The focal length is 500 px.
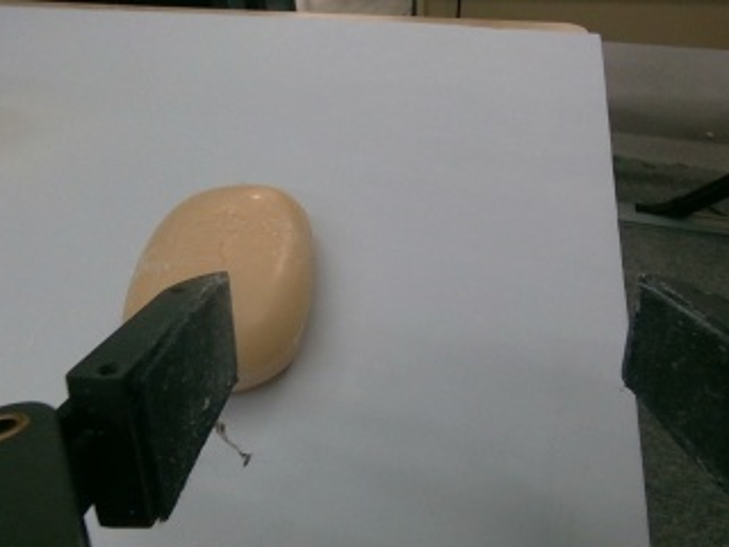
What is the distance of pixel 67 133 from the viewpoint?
0.288 meters

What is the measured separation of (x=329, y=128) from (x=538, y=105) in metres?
0.115

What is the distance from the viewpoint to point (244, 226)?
163 mm

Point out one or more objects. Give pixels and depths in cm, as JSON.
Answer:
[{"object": "bread roll", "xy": [265, 272], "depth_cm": 14.8}]

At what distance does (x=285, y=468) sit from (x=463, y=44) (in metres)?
0.316

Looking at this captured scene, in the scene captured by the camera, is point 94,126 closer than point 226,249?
No

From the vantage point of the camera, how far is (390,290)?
0.172m

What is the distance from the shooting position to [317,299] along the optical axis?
0.172m

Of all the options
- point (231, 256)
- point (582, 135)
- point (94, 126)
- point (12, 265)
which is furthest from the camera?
point (94, 126)

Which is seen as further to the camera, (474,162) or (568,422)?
(474,162)

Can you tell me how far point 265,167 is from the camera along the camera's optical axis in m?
0.240

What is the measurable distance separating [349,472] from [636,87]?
4.866 feet

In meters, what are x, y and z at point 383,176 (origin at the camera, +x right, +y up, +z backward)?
(0.009, 0.044, -0.226)

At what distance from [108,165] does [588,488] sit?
253 millimetres

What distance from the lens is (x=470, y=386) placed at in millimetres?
141

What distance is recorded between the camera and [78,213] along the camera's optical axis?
0.737ft

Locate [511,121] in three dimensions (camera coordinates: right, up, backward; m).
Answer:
(0.077, 0.080, -0.256)

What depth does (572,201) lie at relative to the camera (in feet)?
0.661
